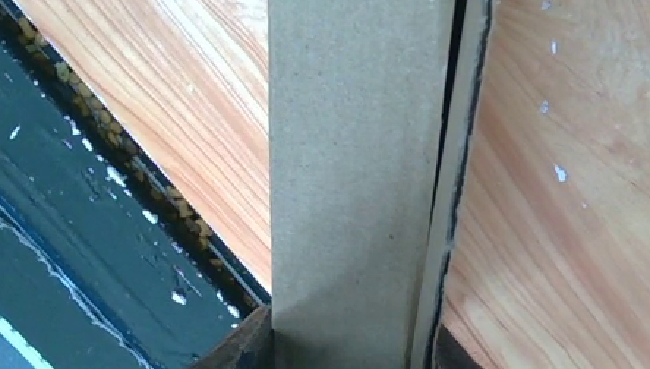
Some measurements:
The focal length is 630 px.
Measured from the camera, the farther of point (68, 8) and point (107, 283) is point (107, 283).
Measured from the camera, point (374, 38) is 9.6 centimeters away.
The picture puts point (622, 202) at a depth of 22.9 centimeters.
Between point (622, 217) and point (338, 249), the one closer to the camera is point (338, 249).
In this image, the depth of point (494, 163) is roughly 23.9 centimeters.
Point (622, 217) and point (107, 283) are 23.8 centimeters apart.
